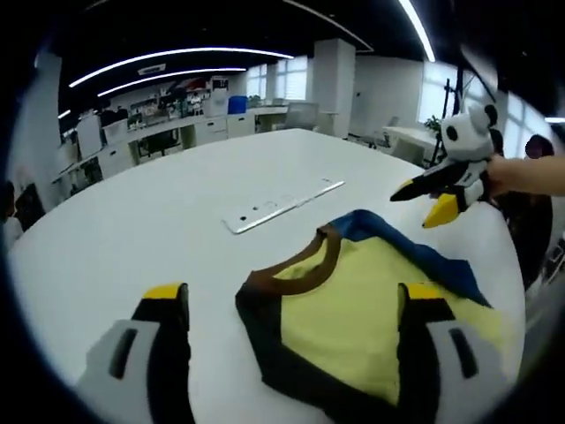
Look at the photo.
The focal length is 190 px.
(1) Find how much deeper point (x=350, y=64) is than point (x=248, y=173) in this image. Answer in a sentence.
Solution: The difference in camera distance, point (x=350, y=64) minus point (x=248, y=173), is 289.4 cm.
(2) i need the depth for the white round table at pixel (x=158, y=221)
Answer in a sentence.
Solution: The z-distance from the camera to the white round table at pixel (x=158, y=221) is 29.2 cm.
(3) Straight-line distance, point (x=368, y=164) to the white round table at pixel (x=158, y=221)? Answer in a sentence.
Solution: From point (x=368, y=164) to the white round table at pixel (x=158, y=221) it is 62.2 cm.
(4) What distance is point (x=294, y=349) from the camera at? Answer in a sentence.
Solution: The estimated depth of point (x=294, y=349) from the camera is 13.9 cm.
